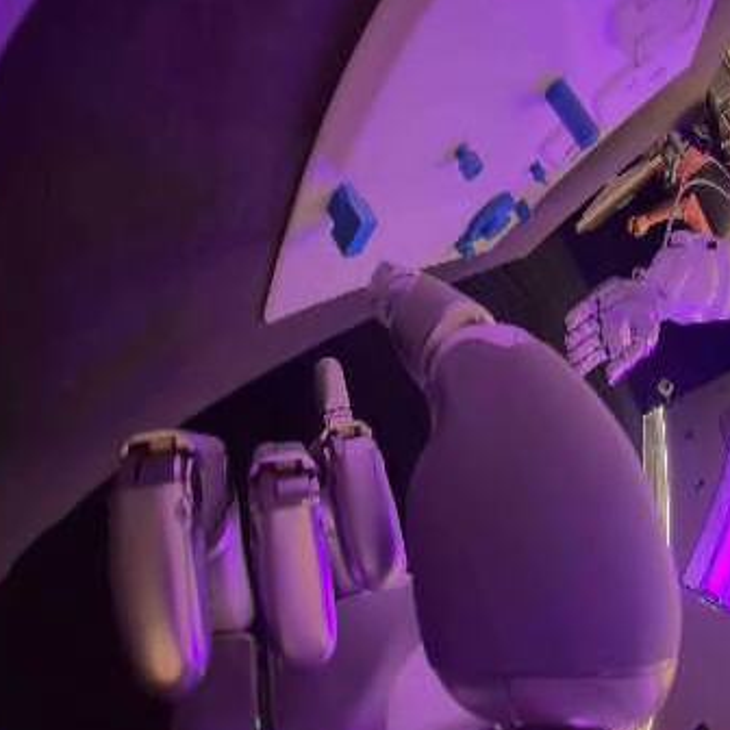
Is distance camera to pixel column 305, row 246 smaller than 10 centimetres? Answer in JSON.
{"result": false}
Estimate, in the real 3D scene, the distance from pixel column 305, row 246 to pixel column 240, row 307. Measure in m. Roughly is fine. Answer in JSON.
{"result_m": 0.05}
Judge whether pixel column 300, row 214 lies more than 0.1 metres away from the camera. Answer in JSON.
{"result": true}
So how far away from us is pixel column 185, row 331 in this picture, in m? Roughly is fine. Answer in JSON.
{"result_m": 0.16}
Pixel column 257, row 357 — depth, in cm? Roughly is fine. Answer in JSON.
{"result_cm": 26}
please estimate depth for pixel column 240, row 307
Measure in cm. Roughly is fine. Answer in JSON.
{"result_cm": 19}
